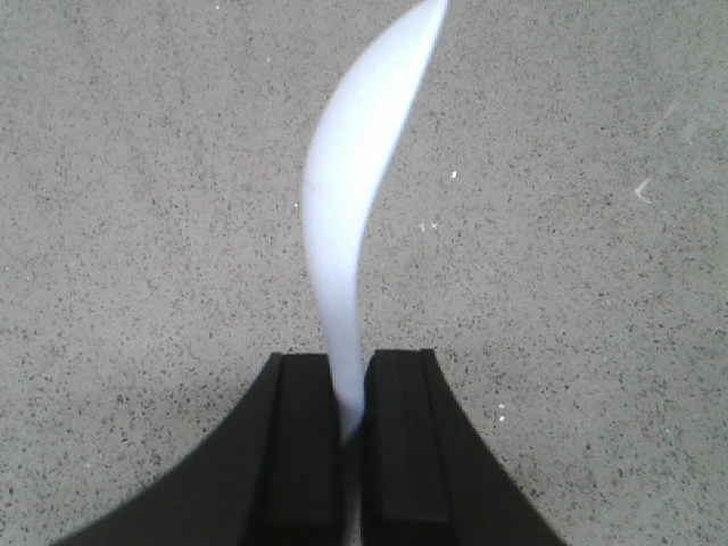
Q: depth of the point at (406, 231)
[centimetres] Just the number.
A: 37.8
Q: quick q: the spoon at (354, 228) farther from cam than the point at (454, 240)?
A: no
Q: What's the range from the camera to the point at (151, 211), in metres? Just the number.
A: 0.380
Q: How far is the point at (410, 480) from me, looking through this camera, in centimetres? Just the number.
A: 7.9
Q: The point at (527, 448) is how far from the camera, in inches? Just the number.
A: 12.5
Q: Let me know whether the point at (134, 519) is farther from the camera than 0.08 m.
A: no
